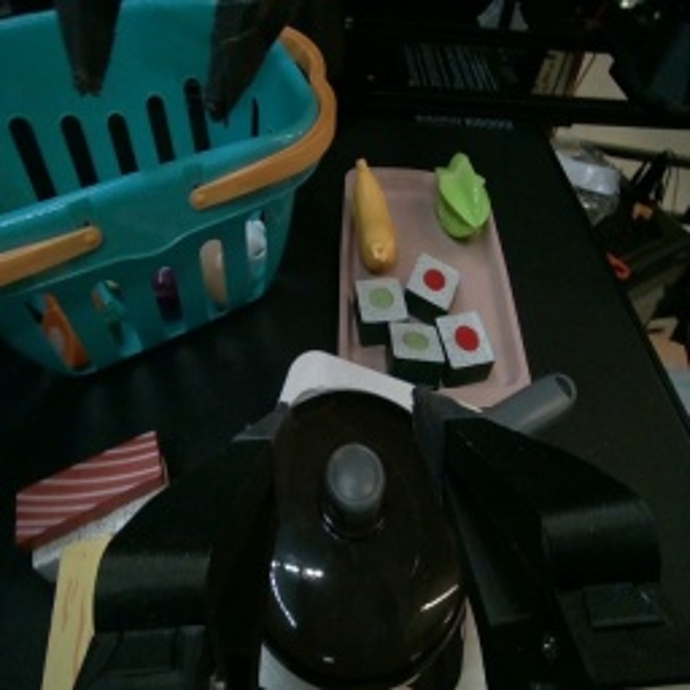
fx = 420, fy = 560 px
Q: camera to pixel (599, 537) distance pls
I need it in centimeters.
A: 7.2 cm
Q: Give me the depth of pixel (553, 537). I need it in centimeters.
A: 7.2 cm
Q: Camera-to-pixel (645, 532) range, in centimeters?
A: 7.2 cm
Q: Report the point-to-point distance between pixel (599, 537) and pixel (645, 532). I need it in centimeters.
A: 0.8 cm
